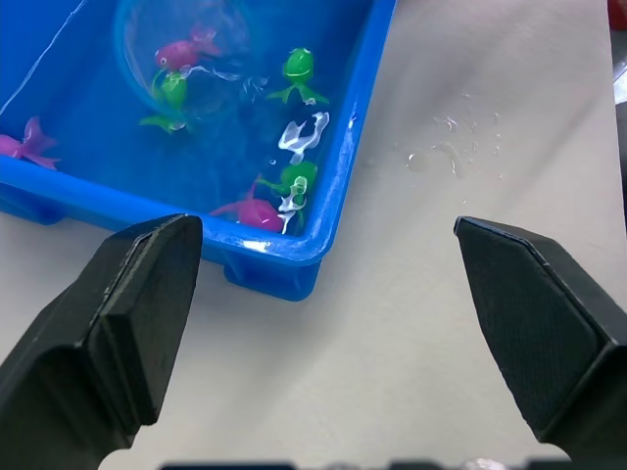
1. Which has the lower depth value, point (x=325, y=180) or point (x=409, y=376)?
point (x=325, y=180)
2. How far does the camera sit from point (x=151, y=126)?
22 centimetres
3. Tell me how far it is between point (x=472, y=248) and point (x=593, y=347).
4 centimetres
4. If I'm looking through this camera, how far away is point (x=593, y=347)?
6 centimetres
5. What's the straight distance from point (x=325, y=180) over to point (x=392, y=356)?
10 centimetres
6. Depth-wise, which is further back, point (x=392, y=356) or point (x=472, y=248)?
point (x=392, y=356)
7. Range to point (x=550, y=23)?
30 centimetres
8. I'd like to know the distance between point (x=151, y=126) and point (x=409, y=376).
19 centimetres
